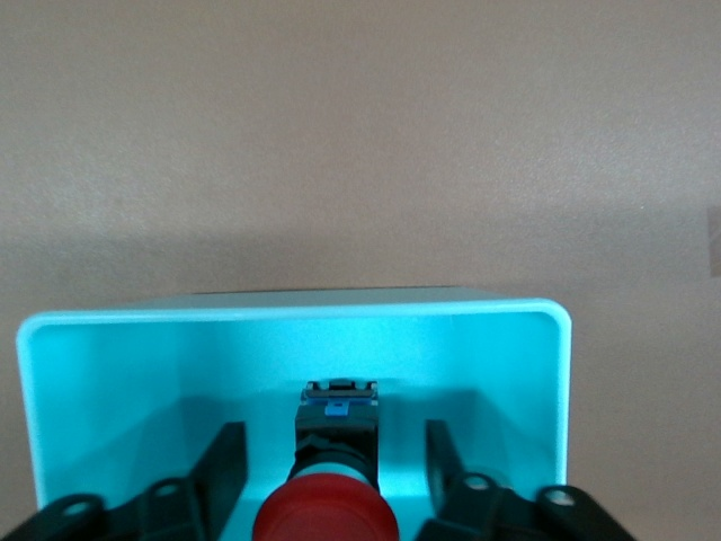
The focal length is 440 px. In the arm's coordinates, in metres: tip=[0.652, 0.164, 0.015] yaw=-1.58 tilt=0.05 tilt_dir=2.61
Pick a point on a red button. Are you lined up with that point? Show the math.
Red button: at (328, 513)
Spot straight below the gripper: (341, 414)
Offset right in the picture ≈ 0.003 m
Offset up in the picture ≈ 0.012 m (measured in the arm's xy plane; from this camera angle, the point appears below the landing spot)
Picture right, in the arm's axes = (cos(yaw), sin(yaw)) = (cos(-1.58), sin(-1.58)) = (-0.009, -1.000)
Picture up, in the arm's axes = (-sin(yaw), cos(yaw)) = (1.000, -0.009)
Move = offset right × picture right + offset up × picture up = 0.003 × (-0.009, -1.000) + 0.012 × (1.000, -0.009) = (0.012, -0.003) m
Target = tip + move = (0.652, 0.164) + (0.012, -0.003) = (0.664, 0.161) m
Distance to move = √(0.012² + (-0.003)²) = 0.012 m
Lined up (within 0.02 m)? 0.012 < 0.02, so yes
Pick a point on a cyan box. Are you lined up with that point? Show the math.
Cyan box: at (135, 372)
Spot straight below the gripper: (341, 414)
Offset right in the picture ≈ -0.071 m
Offset up in the picture ≈ 0.030 m
Picture right, in the arm's axes = (cos(yaw), sin(yaw)) = (cos(-1.58), sin(-1.58)) = (-0.009, -1.000)
Picture up, in the arm's axes = (-sin(yaw), cos(yaw)) = (1.000, -0.009)
Move = offset right × picture right + offset up × picture up = -0.071 × (-0.009, -1.000) + 0.030 × (1.000, -0.009) = (0.031, 0.071) m
Target = tip + move = (0.652, 0.164) + (0.031, 0.071) = (0.683, 0.235) m
Distance to move = √(0.031² + 0.071²) = 0.077 m
Lined up (within 0.02 m)? 0.077 ≥ 0.02, so no
